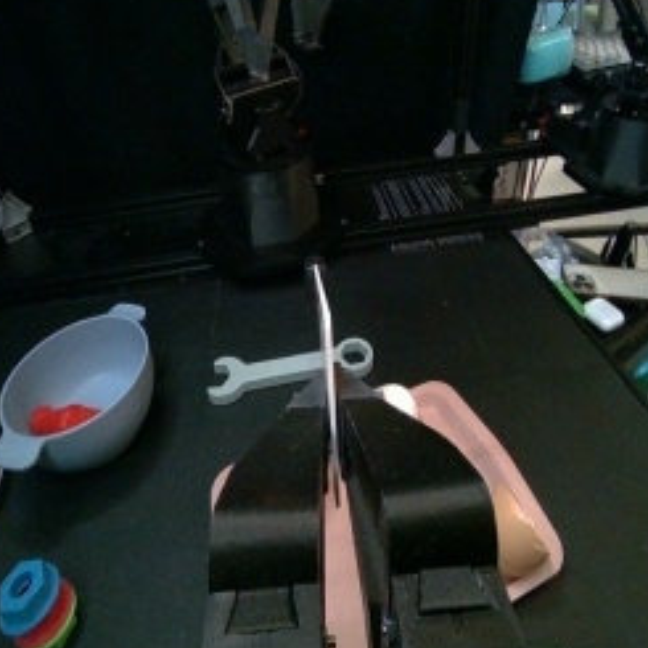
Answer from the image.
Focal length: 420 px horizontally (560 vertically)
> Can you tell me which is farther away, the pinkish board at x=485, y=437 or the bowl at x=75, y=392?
The bowl
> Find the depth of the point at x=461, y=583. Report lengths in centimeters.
Roughly 7.1 centimeters
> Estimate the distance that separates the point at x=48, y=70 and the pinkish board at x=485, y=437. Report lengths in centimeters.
Roughly 73.8 centimeters
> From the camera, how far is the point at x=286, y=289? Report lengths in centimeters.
Roughly 53.4 centimeters
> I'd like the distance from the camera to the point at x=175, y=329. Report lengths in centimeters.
Roughly 49.6 centimeters
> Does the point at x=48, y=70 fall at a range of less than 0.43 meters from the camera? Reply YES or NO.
NO
